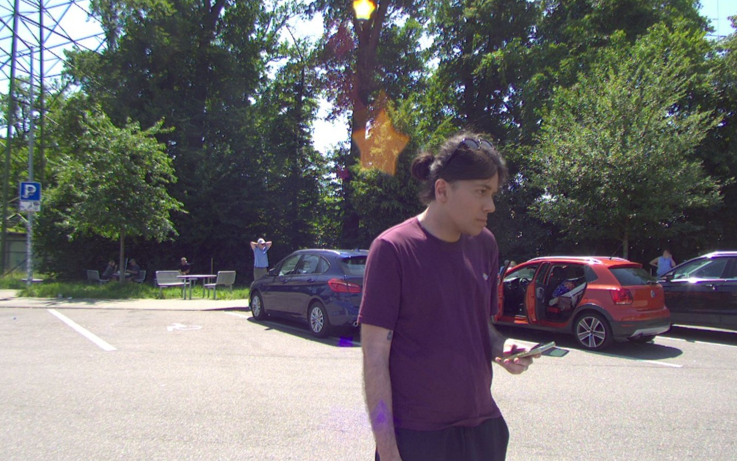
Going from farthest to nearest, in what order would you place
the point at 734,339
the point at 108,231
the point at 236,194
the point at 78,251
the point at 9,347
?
the point at 78,251 → the point at 236,194 → the point at 108,231 → the point at 734,339 → the point at 9,347

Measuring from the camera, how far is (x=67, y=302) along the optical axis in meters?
14.4

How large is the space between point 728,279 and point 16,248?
4219cm

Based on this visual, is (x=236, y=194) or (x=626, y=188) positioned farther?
(x=236, y=194)

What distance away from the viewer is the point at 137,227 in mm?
17441

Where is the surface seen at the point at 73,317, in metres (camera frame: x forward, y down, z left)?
(11.29, 1.90, 6.74)

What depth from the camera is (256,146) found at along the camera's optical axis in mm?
28355

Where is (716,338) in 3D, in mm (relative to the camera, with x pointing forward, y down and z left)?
(9589, 1886, -6263)

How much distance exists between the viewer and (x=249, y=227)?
105 ft

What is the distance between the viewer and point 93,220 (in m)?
16.4

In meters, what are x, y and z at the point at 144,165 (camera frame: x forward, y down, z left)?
(18.43, -2.27, 8.20)

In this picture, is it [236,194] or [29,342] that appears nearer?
[29,342]

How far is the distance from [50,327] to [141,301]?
17.0 ft

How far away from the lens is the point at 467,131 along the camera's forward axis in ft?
5.17

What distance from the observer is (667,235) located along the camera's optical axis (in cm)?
2185

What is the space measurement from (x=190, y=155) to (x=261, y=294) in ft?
56.5

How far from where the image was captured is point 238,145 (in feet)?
98.6

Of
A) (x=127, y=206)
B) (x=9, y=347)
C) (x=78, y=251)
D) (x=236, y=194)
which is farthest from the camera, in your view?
(x=78, y=251)

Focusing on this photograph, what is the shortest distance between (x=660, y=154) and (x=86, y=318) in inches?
650

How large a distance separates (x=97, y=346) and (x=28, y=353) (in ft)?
3.03

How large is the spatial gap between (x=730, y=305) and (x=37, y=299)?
56.9 ft

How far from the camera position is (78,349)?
24.6 feet

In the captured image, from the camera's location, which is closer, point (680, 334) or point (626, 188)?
point (680, 334)
